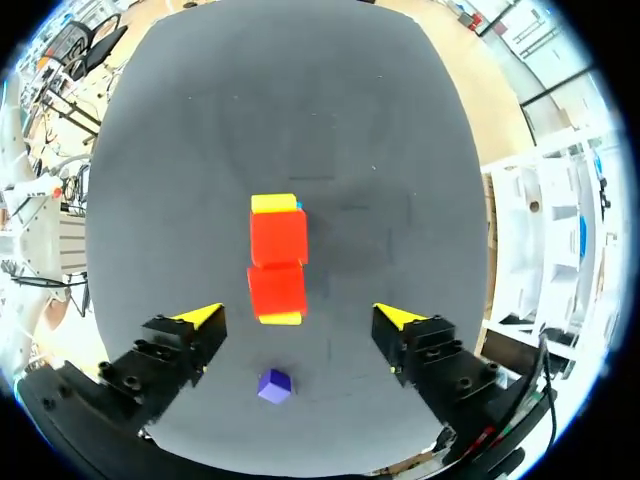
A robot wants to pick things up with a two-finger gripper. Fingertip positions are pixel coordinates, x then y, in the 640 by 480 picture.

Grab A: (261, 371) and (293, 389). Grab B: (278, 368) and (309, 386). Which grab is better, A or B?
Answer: A

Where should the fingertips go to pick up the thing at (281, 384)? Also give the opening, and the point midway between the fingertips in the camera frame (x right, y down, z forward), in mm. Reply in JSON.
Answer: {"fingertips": [[255, 375], [292, 391]], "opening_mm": 54, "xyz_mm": [-41, 192, 217]}

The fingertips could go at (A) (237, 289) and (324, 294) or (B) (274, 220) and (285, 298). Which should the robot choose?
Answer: A

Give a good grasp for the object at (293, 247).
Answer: [[240, 261], [320, 260]]

